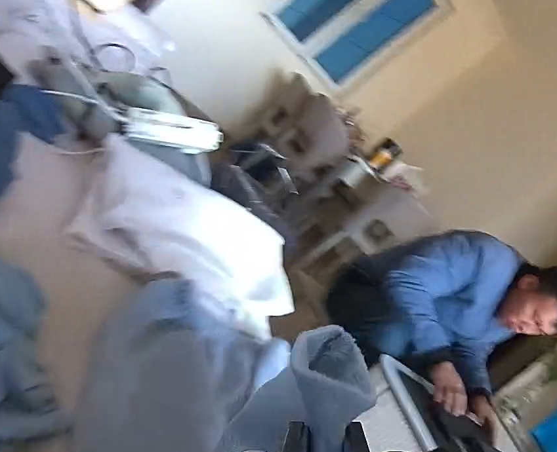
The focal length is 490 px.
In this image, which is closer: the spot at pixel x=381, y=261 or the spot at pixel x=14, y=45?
the spot at pixel x=14, y=45
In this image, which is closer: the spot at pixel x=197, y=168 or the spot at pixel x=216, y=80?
the spot at pixel x=197, y=168
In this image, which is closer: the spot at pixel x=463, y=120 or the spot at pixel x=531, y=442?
the spot at pixel x=531, y=442
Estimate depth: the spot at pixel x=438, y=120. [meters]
4.12 m
